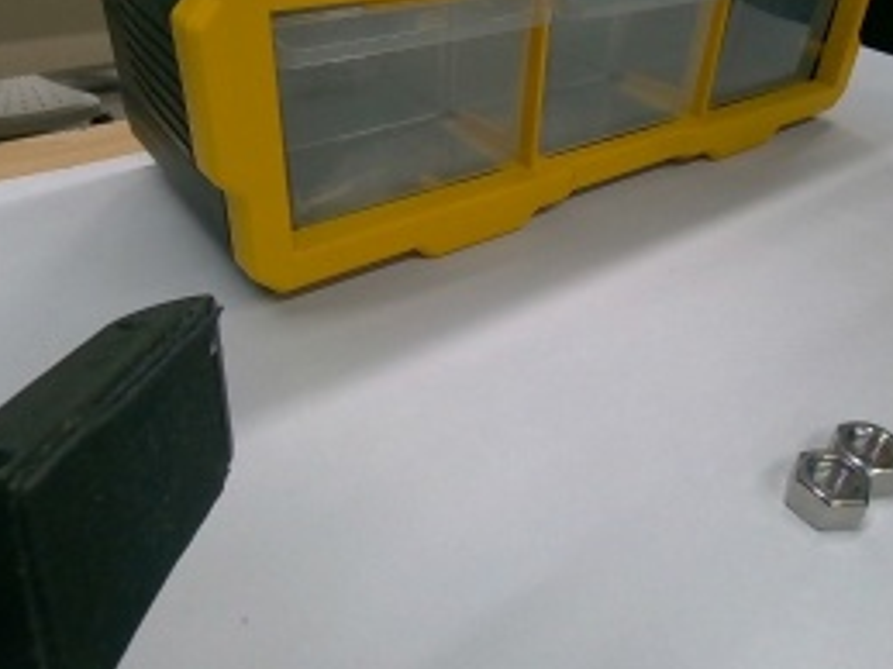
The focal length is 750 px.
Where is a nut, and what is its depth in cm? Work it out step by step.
Pixel: (825, 494)
Edge pixels: (787, 491), (867, 491)
Apparent span = 867 - 787 = 80 px
Actual span ~ 2.3 cm
Distance from the camera = focal length * actual span / apparent span = 750 * 2.3 / 80 = 21.6 cm
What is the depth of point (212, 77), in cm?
22.3
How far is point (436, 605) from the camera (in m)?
0.19
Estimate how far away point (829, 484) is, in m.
0.22
